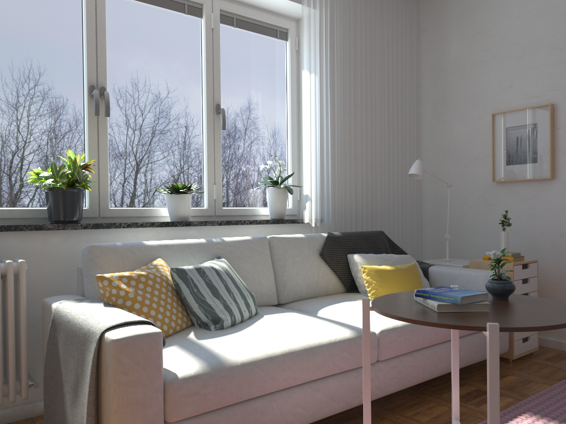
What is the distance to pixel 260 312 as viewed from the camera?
2.53m

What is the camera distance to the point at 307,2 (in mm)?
3395

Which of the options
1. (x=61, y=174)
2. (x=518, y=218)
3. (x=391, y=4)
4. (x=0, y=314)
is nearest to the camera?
(x=0, y=314)

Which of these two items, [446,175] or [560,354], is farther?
[446,175]

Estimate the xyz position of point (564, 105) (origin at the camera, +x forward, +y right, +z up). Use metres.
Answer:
(3.38, 1.94, 0.80)

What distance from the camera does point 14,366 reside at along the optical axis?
2144 mm

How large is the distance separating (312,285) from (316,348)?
0.95 metres

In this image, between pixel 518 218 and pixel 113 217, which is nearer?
pixel 113 217

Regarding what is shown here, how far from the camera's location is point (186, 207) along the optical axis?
2.92m

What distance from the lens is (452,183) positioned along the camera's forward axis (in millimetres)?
3728

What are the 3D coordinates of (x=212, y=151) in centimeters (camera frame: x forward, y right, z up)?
(326, -47, 46)

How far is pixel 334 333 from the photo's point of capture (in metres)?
2.15

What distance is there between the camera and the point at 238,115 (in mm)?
3429

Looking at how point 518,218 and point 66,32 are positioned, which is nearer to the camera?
point 66,32

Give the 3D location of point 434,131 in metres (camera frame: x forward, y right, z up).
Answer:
(4.20, 1.30, 0.76)

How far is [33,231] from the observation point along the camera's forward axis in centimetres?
239

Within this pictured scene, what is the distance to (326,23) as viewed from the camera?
11.5ft

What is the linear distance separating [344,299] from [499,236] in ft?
5.31

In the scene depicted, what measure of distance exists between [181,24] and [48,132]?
1116 mm

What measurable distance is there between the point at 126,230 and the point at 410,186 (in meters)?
2.41

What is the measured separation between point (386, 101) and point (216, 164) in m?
1.52

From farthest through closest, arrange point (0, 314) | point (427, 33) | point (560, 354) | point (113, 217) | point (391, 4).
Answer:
point (427, 33)
point (391, 4)
point (560, 354)
point (113, 217)
point (0, 314)

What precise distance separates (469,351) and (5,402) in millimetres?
2381
